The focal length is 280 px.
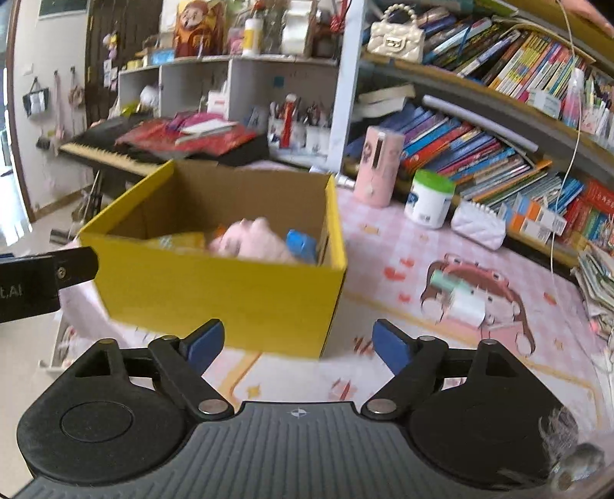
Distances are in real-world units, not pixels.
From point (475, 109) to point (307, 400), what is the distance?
705mm

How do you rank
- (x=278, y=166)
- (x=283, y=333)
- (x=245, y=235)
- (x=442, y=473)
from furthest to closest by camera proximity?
(x=278, y=166) → (x=245, y=235) → (x=283, y=333) → (x=442, y=473)

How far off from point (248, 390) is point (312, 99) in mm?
942

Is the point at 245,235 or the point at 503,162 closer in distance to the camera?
the point at 245,235

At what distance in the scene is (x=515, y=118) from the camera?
48.3 centimetres

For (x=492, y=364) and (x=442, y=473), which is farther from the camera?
(x=492, y=364)

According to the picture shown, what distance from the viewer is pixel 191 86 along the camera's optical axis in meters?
1.033

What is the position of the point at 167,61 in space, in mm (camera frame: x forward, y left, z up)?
(851, 506, 756)

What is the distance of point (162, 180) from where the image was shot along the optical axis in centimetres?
34.8

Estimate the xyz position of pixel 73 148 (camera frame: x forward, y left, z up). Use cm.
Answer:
(81.5, 87.8, 41.9)

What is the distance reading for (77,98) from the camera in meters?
1.568

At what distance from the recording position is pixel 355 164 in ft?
2.256

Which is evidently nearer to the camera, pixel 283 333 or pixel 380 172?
pixel 283 333

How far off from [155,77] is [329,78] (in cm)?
89.8

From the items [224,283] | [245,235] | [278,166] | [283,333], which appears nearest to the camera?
[224,283]

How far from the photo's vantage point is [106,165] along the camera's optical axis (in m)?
0.682

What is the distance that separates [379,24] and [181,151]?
1.800 feet

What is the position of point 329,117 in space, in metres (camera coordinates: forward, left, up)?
(0.833, -0.105, 0.437)

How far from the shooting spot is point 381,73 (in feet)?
2.013

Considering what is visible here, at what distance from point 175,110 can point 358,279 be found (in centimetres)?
108.9

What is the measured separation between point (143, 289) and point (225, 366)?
10.5cm

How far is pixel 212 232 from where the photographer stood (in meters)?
0.434

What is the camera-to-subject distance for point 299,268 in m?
0.203
